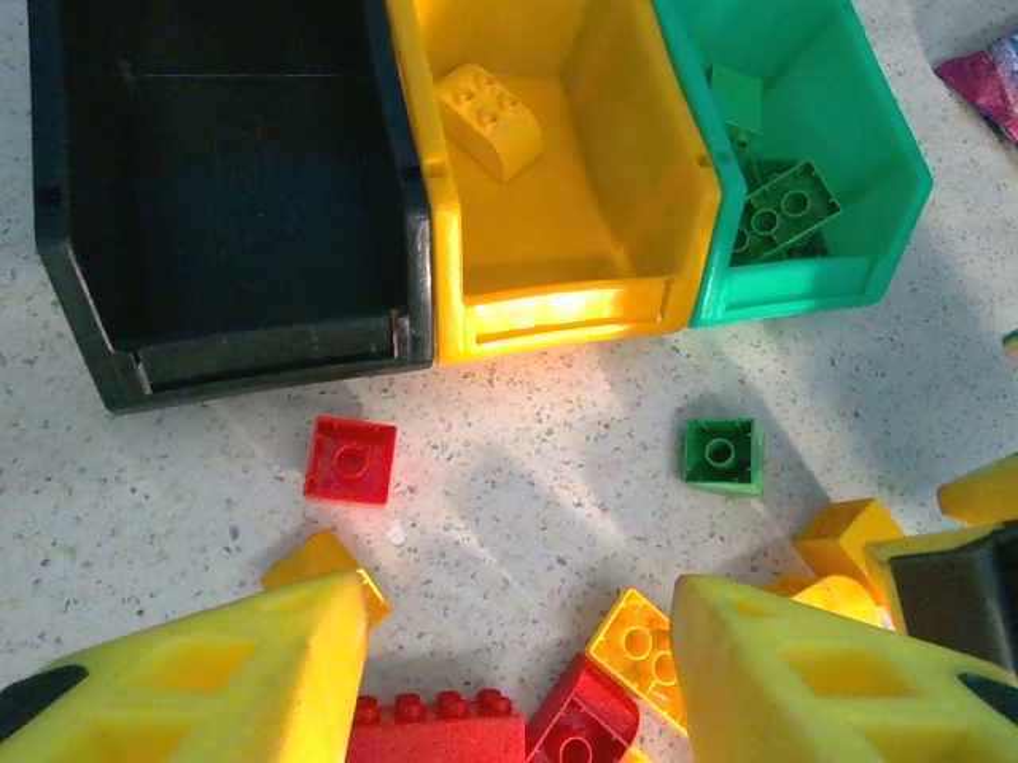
1. If a tool must reach the yellow brick at (637, 644) from the side facing the loose red brick at (349, 461), is that left or right, from the camera's view?
Left
2. Suppose the image is rotated 180 degrees. Which of the yellow brick at (637, 644) or the loose red brick at (349, 461) would end up nearer the top edge?
The yellow brick
3. To shift the view from the green brick at (722, 453) toward the loose red brick at (349, 461), should the camera pan right or left?
Left
4. Relative to the green brick at (722, 453), is the camera's pointing error a leftward one?
Yes
